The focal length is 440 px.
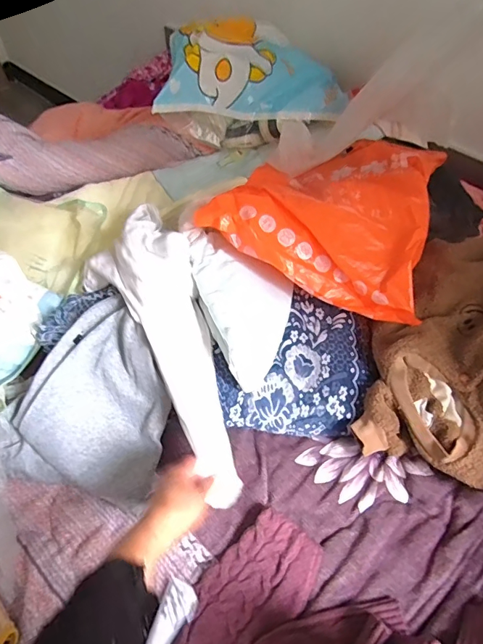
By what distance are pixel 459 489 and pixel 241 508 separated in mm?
303

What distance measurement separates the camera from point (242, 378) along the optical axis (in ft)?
2.10

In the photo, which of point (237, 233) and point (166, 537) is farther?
point (237, 233)

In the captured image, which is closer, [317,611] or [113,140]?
[317,611]

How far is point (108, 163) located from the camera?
2.987ft

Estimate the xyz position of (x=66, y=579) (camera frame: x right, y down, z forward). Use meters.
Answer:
(-0.228, 0.335, 0.574)

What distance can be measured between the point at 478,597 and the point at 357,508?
167 mm

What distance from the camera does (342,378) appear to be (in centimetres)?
65.5

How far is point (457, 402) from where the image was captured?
625 millimetres

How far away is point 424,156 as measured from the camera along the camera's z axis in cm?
74.7

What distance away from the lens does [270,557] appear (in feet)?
1.87

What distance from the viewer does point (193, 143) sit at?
981 mm

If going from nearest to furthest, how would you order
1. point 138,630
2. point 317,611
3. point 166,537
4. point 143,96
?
point 138,630
point 166,537
point 317,611
point 143,96

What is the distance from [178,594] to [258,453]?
0.885 ft

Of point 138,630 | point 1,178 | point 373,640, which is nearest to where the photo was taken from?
point 138,630

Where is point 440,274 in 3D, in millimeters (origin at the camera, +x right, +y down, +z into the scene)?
(304, -72, 672)

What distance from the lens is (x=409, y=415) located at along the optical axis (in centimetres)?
61.1

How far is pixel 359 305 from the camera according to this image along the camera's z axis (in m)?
0.68

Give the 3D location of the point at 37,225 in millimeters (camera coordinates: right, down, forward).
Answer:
(-394, -187, 851)

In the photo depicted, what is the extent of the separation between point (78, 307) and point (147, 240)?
16.6 centimetres

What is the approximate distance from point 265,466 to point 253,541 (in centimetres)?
10.2

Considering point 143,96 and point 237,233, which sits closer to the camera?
point 237,233

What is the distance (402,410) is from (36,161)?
816mm
